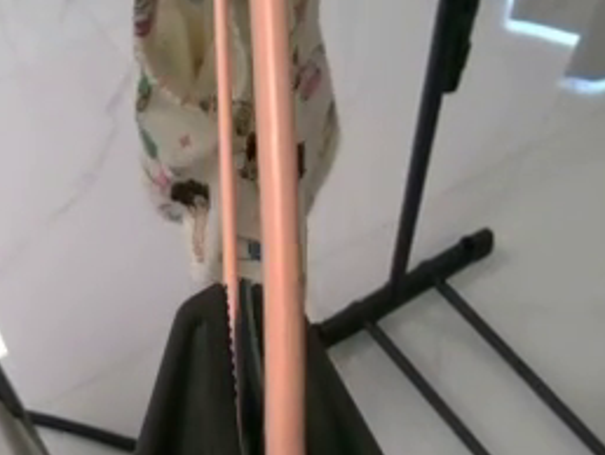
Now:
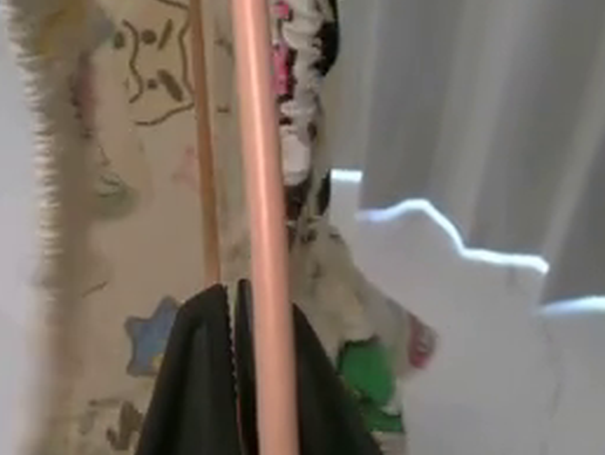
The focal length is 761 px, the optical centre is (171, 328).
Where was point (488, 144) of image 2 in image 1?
out of view
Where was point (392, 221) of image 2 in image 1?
[597, 94]
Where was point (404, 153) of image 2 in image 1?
out of view
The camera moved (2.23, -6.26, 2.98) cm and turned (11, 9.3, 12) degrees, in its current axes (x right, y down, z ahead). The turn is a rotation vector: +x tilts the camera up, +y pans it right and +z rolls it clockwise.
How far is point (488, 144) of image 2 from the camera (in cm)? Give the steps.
In image 1: out of view, so can't triangulate
Depth by eye ≈ 128.1 cm
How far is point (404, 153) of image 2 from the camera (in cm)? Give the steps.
In image 1: out of view, so can't triangulate
Depth by eye ≈ 143.3 cm
